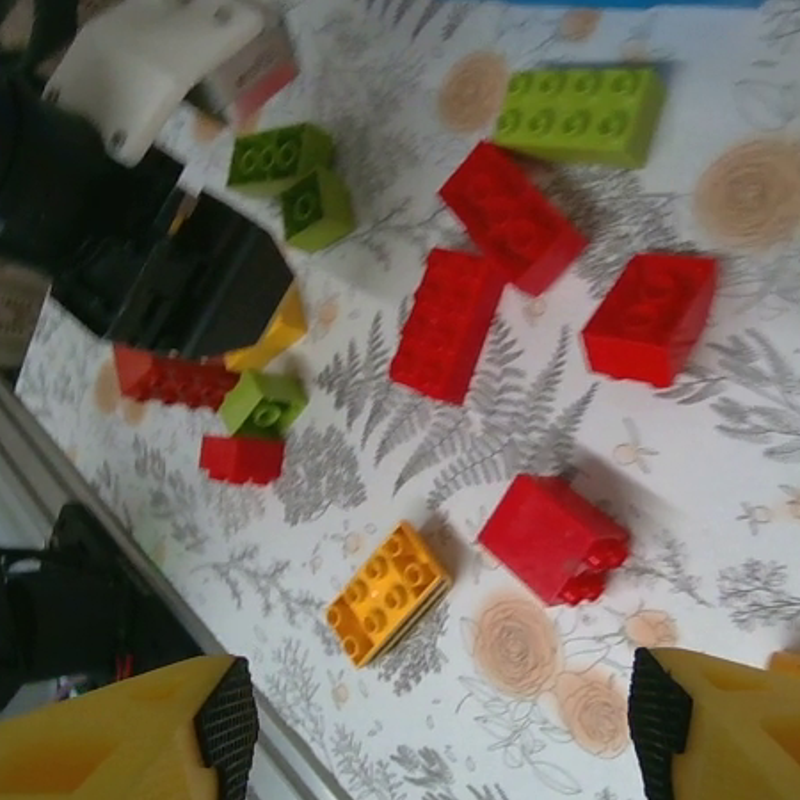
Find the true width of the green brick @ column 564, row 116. 3.5 cm.
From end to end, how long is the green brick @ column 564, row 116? 6.4 cm.
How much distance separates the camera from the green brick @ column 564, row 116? 27.2 cm.
